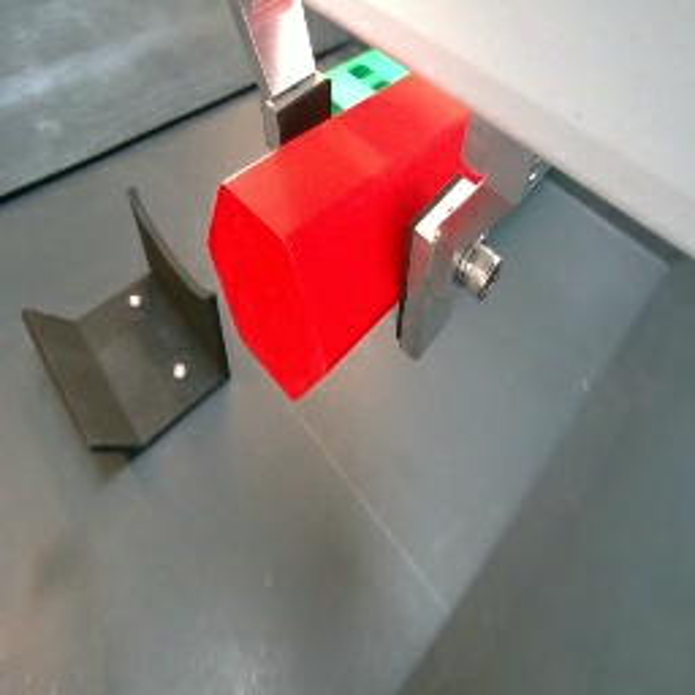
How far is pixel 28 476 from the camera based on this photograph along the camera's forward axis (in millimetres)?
296

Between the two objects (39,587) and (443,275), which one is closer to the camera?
(443,275)

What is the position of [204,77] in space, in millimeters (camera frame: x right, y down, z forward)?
(-171, -257, 533)

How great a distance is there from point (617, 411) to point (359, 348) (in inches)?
8.00

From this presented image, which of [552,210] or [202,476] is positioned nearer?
[202,476]

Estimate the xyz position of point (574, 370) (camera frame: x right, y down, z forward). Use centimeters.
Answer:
(20.7, 1.5, 37.2)

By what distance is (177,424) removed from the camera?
323 millimetres

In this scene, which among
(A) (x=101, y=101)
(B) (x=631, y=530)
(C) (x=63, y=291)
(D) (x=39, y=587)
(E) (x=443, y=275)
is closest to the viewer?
(E) (x=443, y=275)

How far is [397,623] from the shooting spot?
0.868ft

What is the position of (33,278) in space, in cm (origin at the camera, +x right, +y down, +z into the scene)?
(-28.1, -4.8, 38.6)

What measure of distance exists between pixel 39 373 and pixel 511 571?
1.205ft

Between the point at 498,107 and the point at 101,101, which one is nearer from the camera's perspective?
the point at 498,107

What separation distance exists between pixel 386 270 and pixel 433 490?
211 mm

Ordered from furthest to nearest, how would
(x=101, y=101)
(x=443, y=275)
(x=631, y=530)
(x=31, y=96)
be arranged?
(x=101, y=101), (x=31, y=96), (x=631, y=530), (x=443, y=275)

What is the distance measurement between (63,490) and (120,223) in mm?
218

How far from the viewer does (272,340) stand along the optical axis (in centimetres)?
13.1

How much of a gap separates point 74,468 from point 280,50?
0.27 meters

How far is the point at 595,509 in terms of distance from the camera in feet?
0.86

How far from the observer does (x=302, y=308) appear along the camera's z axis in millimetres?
112

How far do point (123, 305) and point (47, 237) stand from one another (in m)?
0.12

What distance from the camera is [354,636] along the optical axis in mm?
259

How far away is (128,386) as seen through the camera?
0.33 m

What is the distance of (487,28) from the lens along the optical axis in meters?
0.07
